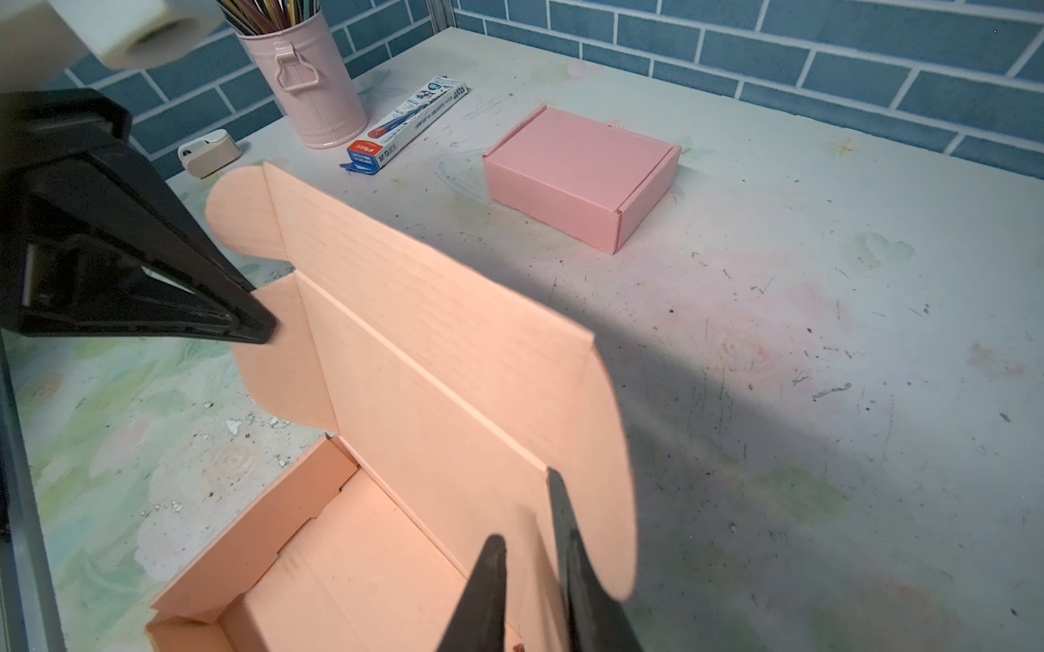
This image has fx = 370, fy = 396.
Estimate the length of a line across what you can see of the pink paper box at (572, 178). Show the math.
Real size ≈ 10.9 cm
Edges: (550, 225), (599, 123)
Size in the image = sqrt((599 - 550)^2 + (225 - 123)^2) = 113 px
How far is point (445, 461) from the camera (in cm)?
14.3
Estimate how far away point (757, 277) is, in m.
0.297
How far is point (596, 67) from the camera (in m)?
0.522
